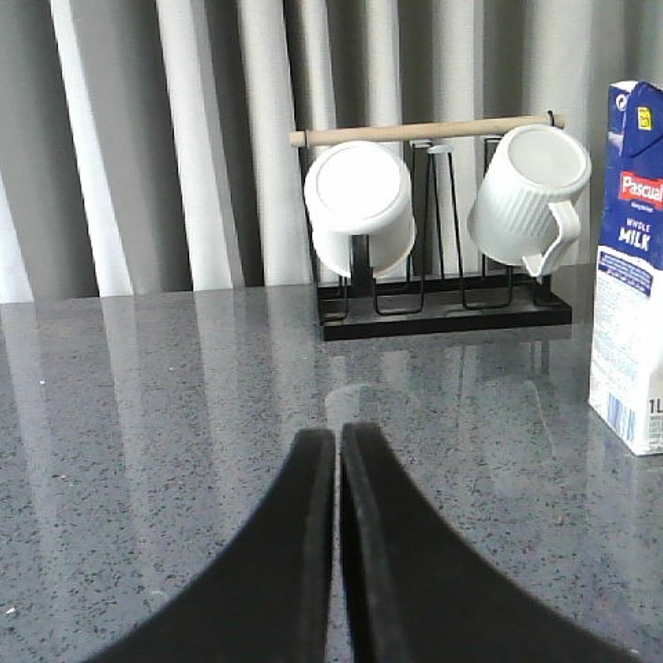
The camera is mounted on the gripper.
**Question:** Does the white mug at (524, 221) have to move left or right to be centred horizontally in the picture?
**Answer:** left

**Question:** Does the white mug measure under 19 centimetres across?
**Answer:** yes

